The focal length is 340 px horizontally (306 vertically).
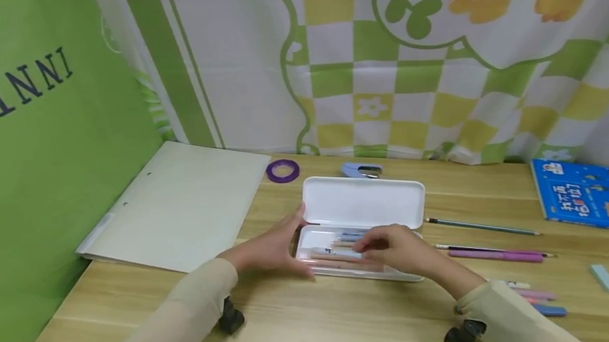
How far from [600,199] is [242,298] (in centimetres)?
63.4

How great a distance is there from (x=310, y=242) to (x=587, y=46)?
1.731 ft

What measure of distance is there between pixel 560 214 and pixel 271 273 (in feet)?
1.638

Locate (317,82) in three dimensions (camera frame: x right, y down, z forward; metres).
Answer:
(0.023, -0.171, 0.582)

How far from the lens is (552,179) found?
619 millimetres

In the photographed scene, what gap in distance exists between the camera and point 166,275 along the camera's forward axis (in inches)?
22.64

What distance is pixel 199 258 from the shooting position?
23.52 inches

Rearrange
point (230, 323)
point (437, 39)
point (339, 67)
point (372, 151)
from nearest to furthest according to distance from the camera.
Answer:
1. point (230, 323)
2. point (437, 39)
3. point (339, 67)
4. point (372, 151)

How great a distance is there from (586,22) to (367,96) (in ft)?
1.051

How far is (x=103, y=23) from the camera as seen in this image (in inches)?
21.77

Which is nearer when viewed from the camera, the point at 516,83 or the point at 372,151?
the point at 516,83

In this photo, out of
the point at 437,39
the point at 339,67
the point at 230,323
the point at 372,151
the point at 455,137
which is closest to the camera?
the point at 230,323

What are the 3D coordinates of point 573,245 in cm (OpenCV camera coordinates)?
(42.8, 13.1, 52.5)

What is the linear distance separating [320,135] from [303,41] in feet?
0.720

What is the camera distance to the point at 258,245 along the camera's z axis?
48.7 centimetres

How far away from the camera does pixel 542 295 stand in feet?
1.515

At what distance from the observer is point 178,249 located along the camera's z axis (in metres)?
0.598

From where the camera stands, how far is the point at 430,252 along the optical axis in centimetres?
41.3

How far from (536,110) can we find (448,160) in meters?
0.183

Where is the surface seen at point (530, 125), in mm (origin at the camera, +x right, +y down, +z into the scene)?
(430, -96, 626)

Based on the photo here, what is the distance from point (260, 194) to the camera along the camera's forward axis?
66.9 cm

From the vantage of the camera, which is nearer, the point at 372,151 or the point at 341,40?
the point at 341,40

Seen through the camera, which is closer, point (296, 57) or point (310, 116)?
point (296, 57)
